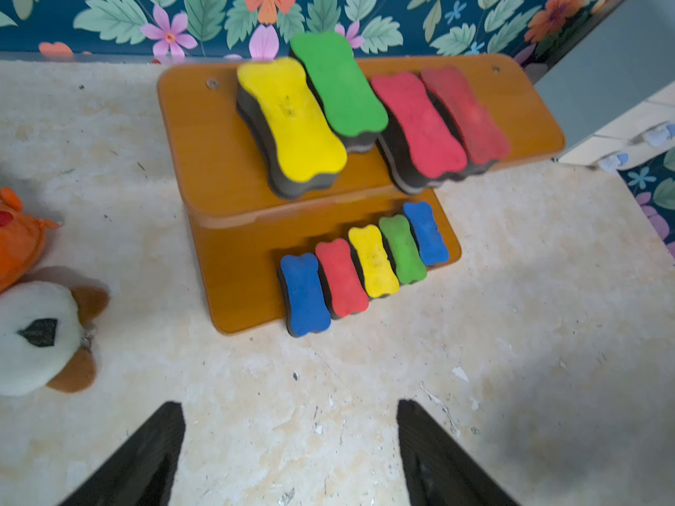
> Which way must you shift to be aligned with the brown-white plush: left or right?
Left, as far as I can tell.
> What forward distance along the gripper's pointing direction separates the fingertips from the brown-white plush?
The brown-white plush is 8.6 centimetres ahead.
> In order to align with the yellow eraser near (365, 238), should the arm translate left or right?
The answer is right.
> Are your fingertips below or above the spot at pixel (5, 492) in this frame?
In the frame, the fingertips are above the spot at pixel (5, 492).
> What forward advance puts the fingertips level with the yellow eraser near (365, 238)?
20.6 centimetres along the approach axis.
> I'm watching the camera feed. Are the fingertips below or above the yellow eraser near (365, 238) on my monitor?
In the photo, the fingertips are below the yellow eraser near (365, 238).
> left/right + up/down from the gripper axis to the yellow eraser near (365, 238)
Move the gripper 7.3 centimetres to the right and 2.9 centimetres down.
